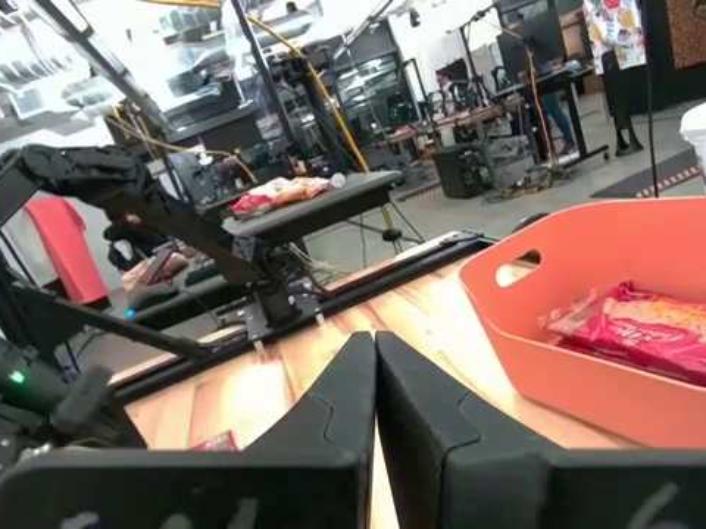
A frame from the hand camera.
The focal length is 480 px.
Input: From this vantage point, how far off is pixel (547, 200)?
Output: 3565 millimetres
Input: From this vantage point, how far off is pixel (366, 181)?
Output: 1129 millimetres
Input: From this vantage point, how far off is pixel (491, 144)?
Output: 4190 millimetres
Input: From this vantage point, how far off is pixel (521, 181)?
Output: 4111 millimetres
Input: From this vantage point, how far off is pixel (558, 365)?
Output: 356 millimetres
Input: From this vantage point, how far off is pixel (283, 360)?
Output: 671 millimetres
